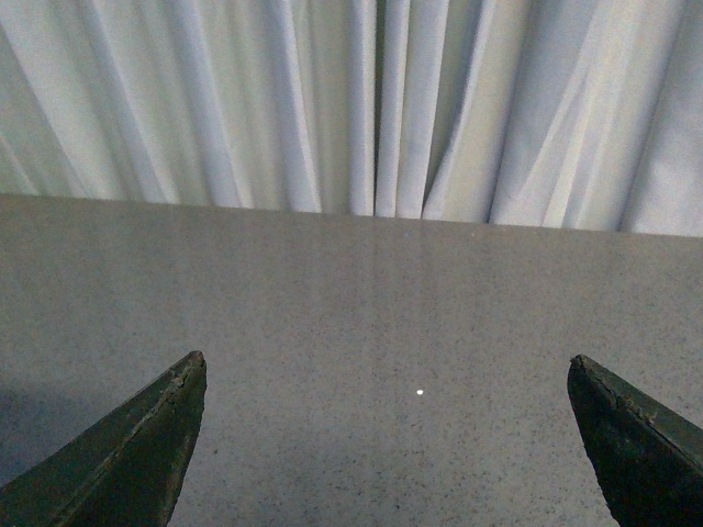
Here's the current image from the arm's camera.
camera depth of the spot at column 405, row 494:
0.318 metres
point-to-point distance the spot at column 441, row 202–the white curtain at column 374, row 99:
0.179 metres
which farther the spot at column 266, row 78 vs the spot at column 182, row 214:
the spot at column 182, row 214
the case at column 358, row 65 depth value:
no case in view
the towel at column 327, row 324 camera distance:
not in frame
